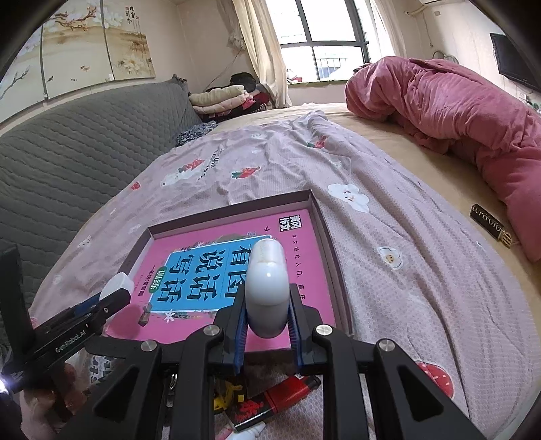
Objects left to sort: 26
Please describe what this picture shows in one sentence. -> A gripper with blue-tipped fingers is positioned over a bed on which a dark-rimmed, pink-lined tray holds a blue panel, with a white rounded object between the fingers and a bunched pink blanket to the right.
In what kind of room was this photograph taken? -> A bedroom
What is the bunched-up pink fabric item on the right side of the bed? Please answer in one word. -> Blanket
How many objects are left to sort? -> 26 objects
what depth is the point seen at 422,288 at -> 17.4cm
